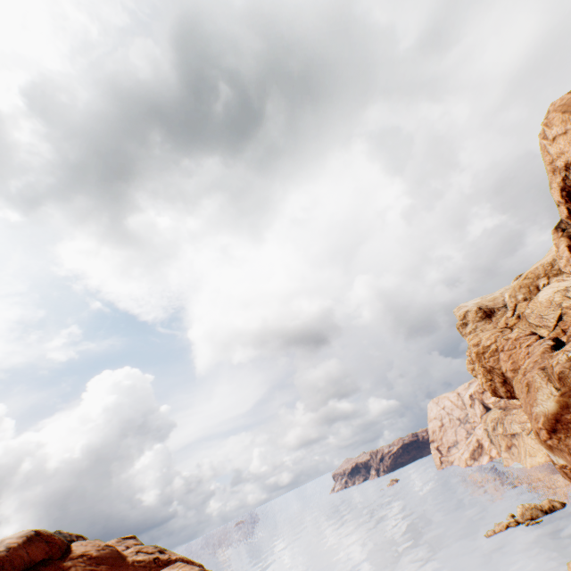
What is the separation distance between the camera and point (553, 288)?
53250mm

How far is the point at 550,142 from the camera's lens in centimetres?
1541

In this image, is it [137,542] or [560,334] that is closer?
[137,542]

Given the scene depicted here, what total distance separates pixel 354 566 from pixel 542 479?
5507 centimetres

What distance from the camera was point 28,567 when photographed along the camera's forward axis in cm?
2186

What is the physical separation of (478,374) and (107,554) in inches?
2719

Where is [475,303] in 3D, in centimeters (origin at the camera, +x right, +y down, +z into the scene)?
(4889, 472, 7362)

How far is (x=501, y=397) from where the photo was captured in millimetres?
58312

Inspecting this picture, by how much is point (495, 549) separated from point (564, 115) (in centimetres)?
7741

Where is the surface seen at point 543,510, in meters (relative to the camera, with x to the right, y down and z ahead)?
(53.35, 46.53, 58.97)

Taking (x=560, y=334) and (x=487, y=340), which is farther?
(x=487, y=340)

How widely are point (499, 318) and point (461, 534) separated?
51660 millimetres

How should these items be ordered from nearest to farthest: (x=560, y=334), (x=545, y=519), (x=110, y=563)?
(x=110, y=563) < (x=560, y=334) < (x=545, y=519)

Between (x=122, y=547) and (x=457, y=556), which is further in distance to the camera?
(x=457, y=556)

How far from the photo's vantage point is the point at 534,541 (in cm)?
5238

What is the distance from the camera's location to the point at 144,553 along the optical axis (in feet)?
98.7

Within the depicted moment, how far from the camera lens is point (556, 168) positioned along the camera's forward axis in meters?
16.4

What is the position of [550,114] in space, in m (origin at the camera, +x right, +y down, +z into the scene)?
(14.41, -9.28, 15.50)

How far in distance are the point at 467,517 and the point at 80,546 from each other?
89.3m

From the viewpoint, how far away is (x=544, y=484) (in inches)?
2825

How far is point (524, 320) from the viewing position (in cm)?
5650

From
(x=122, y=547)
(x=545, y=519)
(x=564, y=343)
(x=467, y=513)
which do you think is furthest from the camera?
(x=467, y=513)

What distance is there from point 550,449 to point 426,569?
6215 centimetres
